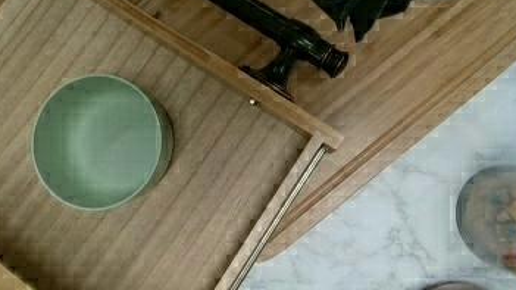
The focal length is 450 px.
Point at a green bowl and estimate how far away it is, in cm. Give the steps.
Position in the image: (99, 140)
Edge pixels: (70, 82), (129, 200)
Size in pixels = sqrt((129 - 70)^2 + (200 - 82)^2) = 132 px
Physical size ≈ 11.6 cm
Depth = focal length * physical size / size in pixels = 450 * 11.6 / 132 = 39.5 cm
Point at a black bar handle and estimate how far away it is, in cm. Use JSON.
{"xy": [238, 3], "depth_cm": 37.7}
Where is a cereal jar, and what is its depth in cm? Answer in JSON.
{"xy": [510, 224], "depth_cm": 31.0}
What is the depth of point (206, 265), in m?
0.411
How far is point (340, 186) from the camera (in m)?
0.422
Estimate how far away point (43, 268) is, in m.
0.422
